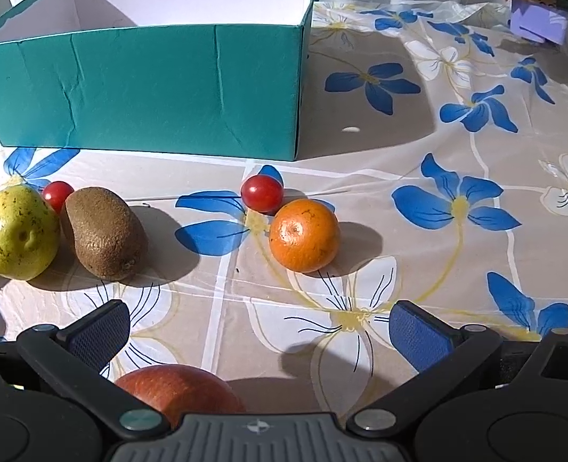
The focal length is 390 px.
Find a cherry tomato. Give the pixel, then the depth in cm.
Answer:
(262, 194), 25.7 cm

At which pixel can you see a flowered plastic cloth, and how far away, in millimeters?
(491, 196), 288 millimeters

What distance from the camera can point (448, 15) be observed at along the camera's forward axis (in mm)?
525

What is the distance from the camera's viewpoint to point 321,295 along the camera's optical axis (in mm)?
232

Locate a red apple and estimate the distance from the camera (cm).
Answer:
[180,390], 14.0 cm

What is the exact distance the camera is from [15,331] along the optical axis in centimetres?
20.2

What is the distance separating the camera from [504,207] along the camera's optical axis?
0.282 m

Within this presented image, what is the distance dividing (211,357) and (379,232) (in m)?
0.134

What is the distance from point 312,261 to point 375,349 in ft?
0.201

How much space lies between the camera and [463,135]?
1.086 ft

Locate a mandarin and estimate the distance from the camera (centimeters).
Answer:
[303,235], 21.7 centimeters

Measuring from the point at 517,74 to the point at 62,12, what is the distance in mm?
557

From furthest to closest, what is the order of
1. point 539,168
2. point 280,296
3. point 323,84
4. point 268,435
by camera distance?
point 323,84 > point 539,168 > point 280,296 > point 268,435

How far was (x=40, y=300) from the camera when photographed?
0.712 feet

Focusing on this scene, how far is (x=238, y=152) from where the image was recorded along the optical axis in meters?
0.298

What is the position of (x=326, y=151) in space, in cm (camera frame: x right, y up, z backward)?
(3.4, 6.3, -31.1)

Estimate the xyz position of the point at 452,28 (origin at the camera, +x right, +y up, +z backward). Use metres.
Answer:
(0.258, 0.298, -0.504)

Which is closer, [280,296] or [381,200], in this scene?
[280,296]

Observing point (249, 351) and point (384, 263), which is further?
point (384, 263)

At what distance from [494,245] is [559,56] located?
0.466 m

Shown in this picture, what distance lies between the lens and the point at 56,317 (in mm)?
211
